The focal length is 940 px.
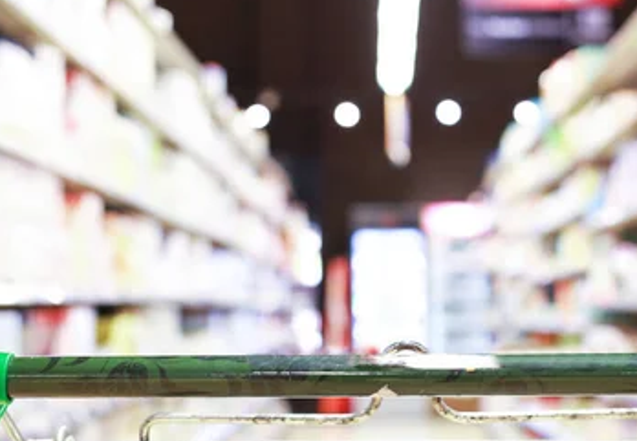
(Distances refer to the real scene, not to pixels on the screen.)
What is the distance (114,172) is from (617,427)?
2869 mm

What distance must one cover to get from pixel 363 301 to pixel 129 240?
877 cm

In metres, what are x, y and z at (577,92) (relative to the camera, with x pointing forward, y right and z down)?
(5.71, 1.60, -0.79)

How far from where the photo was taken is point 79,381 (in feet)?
3.41

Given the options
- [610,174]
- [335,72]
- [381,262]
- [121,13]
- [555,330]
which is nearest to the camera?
[121,13]

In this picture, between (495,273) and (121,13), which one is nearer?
(121,13)

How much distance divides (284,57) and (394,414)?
4.20m

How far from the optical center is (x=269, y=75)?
1024 cm

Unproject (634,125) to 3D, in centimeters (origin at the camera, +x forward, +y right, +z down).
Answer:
(455, 156, -48)

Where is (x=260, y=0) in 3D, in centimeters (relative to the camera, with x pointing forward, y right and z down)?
(921, -54, -210)

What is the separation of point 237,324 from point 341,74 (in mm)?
3706

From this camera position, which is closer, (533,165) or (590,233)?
(590,233)

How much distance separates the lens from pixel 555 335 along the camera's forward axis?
24.7 feet

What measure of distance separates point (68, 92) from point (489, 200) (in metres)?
8.28

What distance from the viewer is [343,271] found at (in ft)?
41.1

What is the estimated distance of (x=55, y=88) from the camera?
337 cm

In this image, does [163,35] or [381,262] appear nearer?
[163,35]

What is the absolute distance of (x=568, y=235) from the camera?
20.9 feet

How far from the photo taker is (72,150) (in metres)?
3.47

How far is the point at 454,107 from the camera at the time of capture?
10.9 meters

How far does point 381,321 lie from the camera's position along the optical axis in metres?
13.1

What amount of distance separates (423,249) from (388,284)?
27.4 inches

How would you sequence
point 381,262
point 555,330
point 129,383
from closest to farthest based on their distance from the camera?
point 129,383
point 555,330
point 381,262
